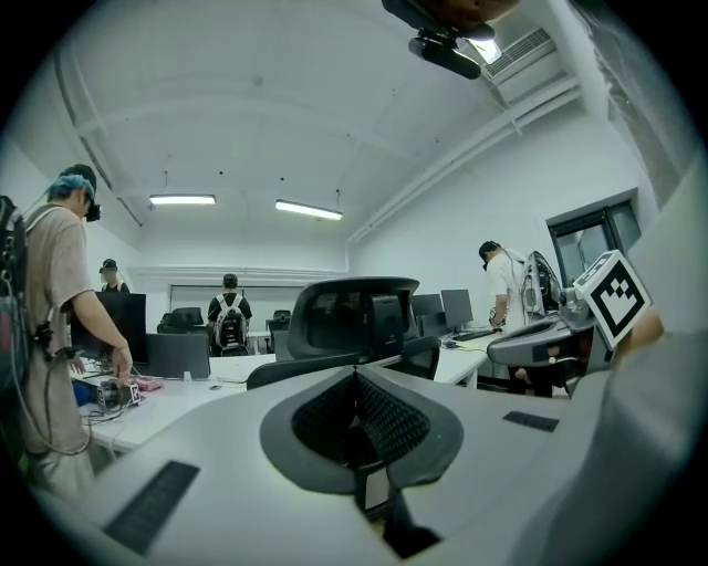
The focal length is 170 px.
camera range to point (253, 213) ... 3.2 meters
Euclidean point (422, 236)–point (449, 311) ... 1.6 meters
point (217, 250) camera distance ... 2.9 meters
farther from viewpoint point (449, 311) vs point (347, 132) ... point (347, 132)
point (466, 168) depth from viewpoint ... 1.9 meters
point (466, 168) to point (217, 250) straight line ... 4.7 meters
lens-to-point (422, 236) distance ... 2.6 meters
